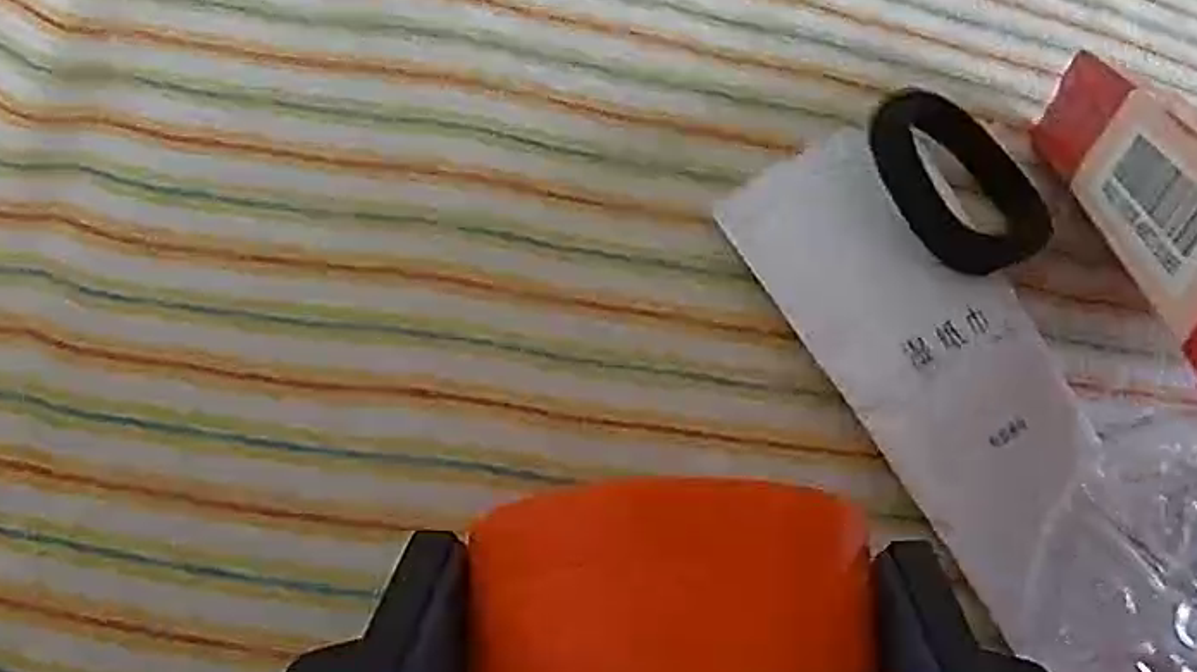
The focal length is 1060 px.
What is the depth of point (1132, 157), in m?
0.148
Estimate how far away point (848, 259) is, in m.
0.155
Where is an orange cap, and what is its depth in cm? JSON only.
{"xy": [662, 610], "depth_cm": 9.6}
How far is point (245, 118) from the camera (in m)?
0.152
